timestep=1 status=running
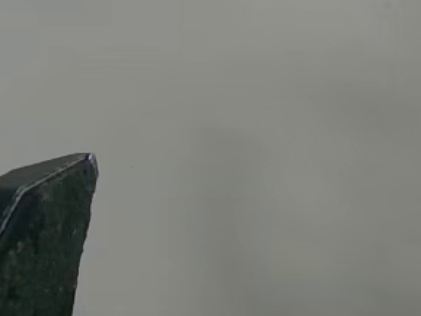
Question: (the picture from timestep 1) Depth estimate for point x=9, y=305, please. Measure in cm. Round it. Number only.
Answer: 7

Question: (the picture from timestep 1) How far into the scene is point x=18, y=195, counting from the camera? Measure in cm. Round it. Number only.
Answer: 7

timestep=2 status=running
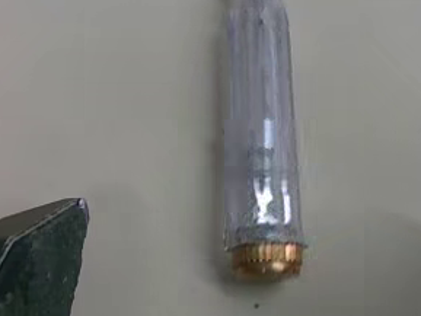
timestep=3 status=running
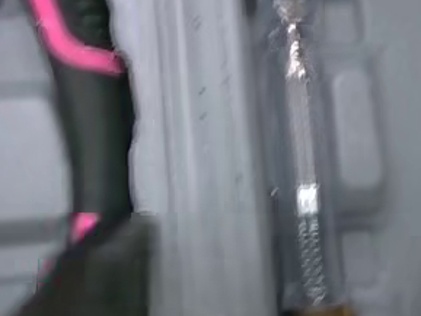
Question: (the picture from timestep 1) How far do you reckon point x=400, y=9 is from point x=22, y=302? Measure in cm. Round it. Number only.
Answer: 14

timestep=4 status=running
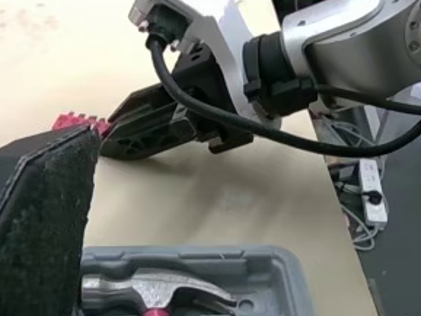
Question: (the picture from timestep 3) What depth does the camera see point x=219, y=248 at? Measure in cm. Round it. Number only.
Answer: 10

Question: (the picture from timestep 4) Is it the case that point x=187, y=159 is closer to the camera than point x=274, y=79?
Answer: No.

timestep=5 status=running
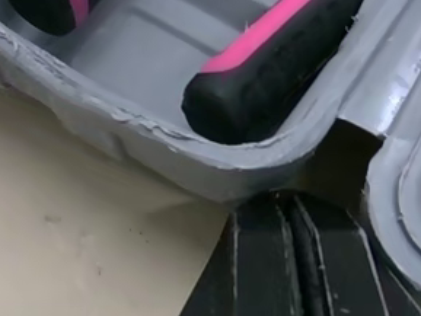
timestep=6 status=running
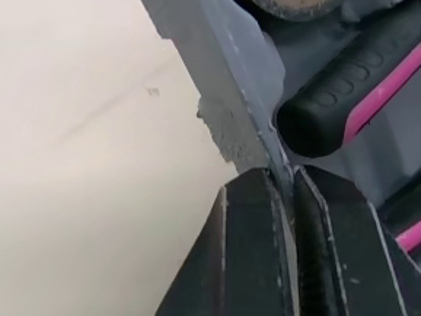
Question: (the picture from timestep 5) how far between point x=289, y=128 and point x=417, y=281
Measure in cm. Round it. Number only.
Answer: 3

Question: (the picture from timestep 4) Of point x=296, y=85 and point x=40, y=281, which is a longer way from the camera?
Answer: point x=296, y=85

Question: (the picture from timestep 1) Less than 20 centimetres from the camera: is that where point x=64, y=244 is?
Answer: Yes.

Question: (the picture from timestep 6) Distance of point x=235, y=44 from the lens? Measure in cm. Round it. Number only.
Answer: 9

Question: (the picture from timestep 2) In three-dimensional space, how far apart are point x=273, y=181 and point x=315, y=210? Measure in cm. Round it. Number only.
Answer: 1

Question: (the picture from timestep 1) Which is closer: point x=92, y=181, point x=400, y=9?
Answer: point x=92, y=181

